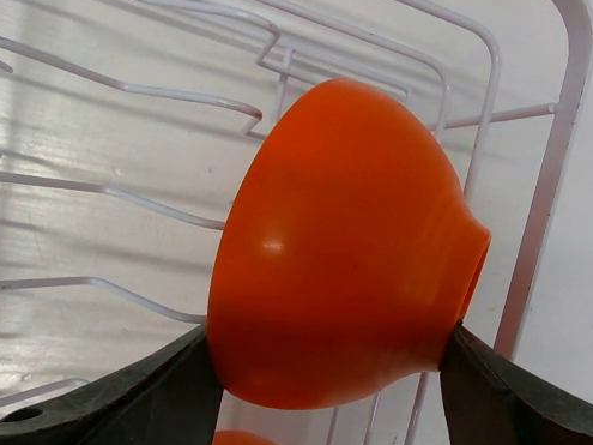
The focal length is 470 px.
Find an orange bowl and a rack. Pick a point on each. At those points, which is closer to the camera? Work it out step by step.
Orange bowl: pixel (354, 247), depth ~ 12.3 cm
Rack: pixel (284, 53), depth ~ 22.5 cm
Comparison: 12.3 < 22.5
Answer: orange bowl
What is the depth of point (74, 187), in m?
0.206
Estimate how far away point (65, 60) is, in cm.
19.7
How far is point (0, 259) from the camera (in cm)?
20.1
